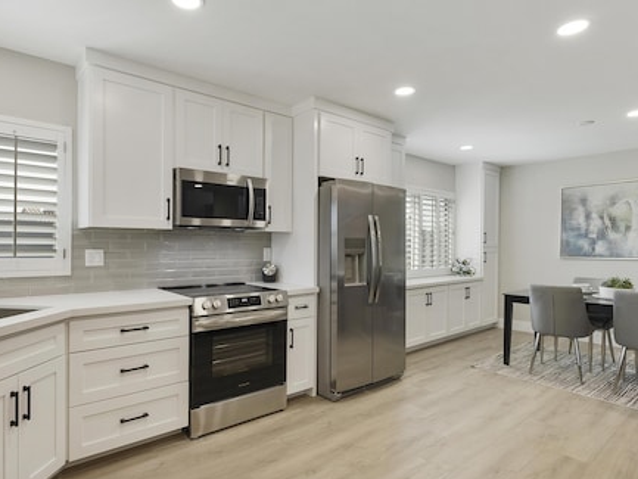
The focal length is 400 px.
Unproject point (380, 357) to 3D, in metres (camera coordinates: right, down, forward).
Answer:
(0.54, 1.05, 3.54)

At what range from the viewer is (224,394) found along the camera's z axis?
8.72 ft

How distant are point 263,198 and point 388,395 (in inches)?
77.8

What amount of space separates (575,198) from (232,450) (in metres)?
5.42

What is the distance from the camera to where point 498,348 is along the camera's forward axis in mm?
4981

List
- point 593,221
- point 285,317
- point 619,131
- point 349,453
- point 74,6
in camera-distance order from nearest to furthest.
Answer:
point 74,6, point 349,453, point 285,317, point 619,131, point 593,221

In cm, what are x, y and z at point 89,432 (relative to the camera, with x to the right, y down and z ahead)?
(-130, 109, 214)

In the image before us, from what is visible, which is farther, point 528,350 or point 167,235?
point 528,350

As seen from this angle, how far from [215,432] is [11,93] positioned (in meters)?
2.59

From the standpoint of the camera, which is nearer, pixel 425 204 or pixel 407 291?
pixel 407 291

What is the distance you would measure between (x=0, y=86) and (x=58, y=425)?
2098 millimetres

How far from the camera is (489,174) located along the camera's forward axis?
19.8ft

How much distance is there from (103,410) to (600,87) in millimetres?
4165

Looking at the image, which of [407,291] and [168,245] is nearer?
[168,245]

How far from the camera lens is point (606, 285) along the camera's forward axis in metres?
4.07

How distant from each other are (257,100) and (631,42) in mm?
2508

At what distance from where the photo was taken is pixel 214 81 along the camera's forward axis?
296 centimetres

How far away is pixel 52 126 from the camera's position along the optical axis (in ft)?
8.44

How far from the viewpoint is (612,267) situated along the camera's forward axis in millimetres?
5321

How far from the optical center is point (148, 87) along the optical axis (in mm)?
2678

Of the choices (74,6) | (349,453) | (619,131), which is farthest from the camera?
(619,131)

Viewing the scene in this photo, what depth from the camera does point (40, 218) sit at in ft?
8.23

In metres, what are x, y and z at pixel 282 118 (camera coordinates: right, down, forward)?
(-0.34, -1.06, 3.48)
